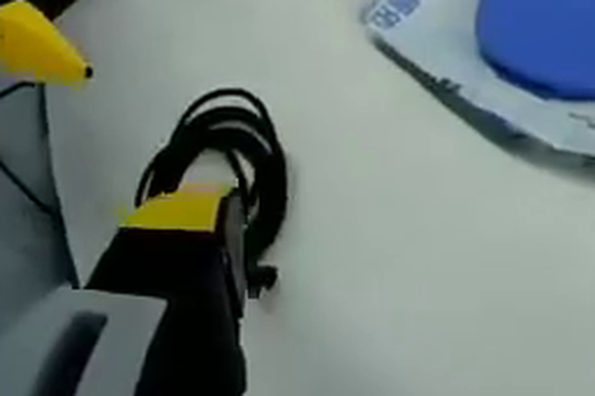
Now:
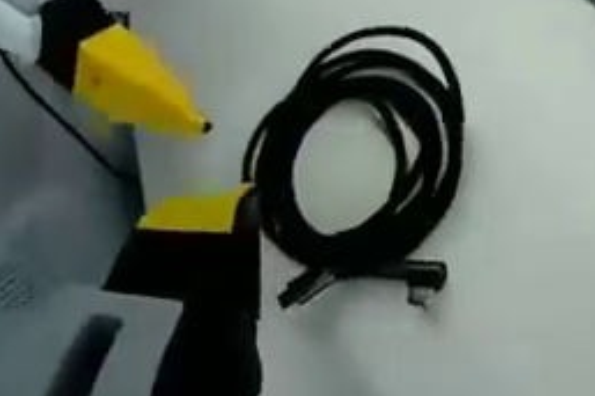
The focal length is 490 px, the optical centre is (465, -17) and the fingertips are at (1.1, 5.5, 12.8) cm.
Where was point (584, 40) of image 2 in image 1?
[379, 90]
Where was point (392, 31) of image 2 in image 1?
[228, 91]
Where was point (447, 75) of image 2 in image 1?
[265, 124]
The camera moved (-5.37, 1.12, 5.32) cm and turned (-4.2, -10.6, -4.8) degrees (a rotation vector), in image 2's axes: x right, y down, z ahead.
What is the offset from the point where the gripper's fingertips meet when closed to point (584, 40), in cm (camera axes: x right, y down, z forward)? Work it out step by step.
Match in image 1: (379, 90)
Lens distortion: small
Corrected for the turn = (379, 90) rotated by (4.2, 10.6, 4.8) degrees = (464, 48)
Disparity in x = 464 - 584 = -120 px
Pixels from centre = 464 - 465 = -1 px
Depth = (focal length · move right - pixels from centre · move ahead) / disparity = (490 · (-5.37) - (-1) · 5.32) / (-120) = (-2631.3 - (-5.32)) / (-120) = -2625.98 / (-120) = 21.9 cm
Right of the camera = (x - centre x) · depth / focal length = (584 - 465) · 21.9 / 490 = 5.3 cm
Down from the camera = (y - centre y) · depth / focal length = (40 - (-17)) · 21.9 / 490 = 2.5 cm
From the fingertips = (right, down, depth) - fingertips = (5.3, 2.5, 21.9) - (1.1, 5.5, 12.8) = (4.2, -3.0, 9.1) cm
Is that point where the fingertips would close? no
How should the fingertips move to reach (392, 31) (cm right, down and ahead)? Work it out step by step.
Match in image 1: (228, 91)
Lens distortion: too large to triangulate
Depth by eye ≈ 21.2 cm
Right of the camera = (x - centre x) · depth / focal length = (392 - 465) · 21.2 / 490 = -3.2 cm
Down from the camera = (y - centre y) · depth / focal length = (31 - (-17)) · 21.2 / 490 = 2.1 cm
From the fingertips = (right, down, depth) - fingertips = (-3.2, 2.1, 21.2) - (1.1, 5.5, 12.8) = (-4.3, -3.4, 8.4) cm
Is that point where the fingertips would close? no
